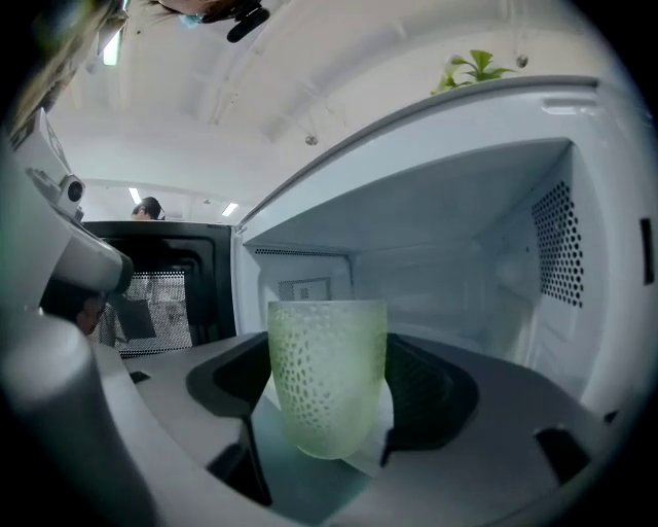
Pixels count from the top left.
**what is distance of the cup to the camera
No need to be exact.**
2 inches from the camera.

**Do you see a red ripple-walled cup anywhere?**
no

